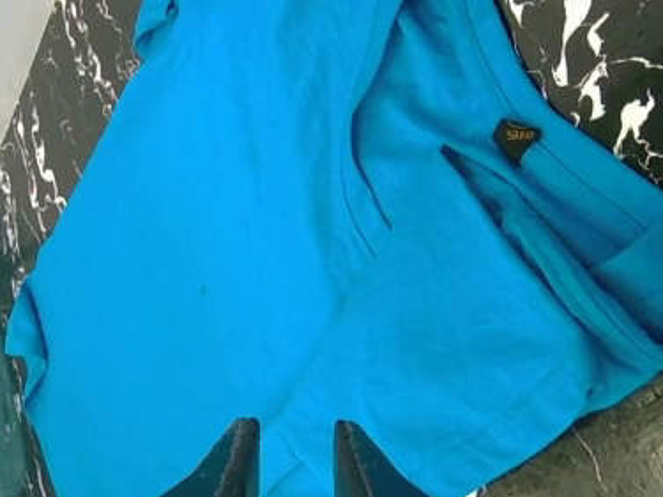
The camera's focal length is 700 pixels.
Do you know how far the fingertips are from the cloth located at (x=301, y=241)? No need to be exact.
I estimate 238mm.
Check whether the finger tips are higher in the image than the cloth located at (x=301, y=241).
No.
